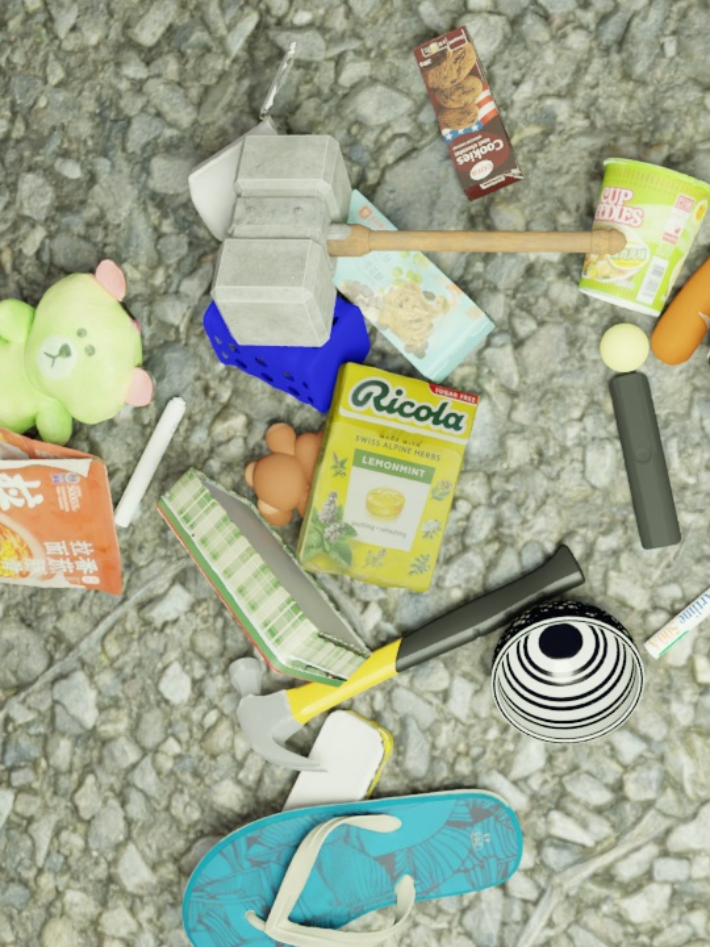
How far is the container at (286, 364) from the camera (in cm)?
105.7
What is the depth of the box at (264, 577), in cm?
101.6
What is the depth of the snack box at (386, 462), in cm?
102.7
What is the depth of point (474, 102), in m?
1.052
